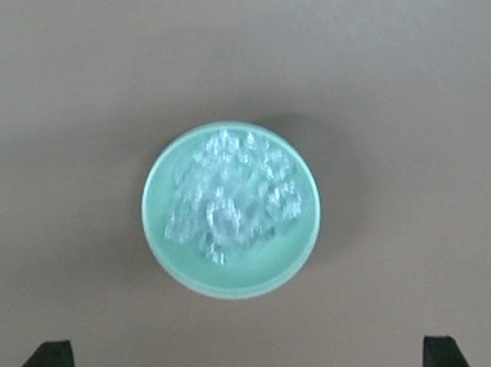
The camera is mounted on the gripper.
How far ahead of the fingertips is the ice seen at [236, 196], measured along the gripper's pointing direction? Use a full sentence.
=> In the gripper's forward direction, the gap from the tips to the ice seen at [236, 196] measures 30.8 centimeters.
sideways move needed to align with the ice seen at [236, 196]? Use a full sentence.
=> For the fingers to line up with the ice seen at [236, 196], the hand should shift 2.7 centimeters left.
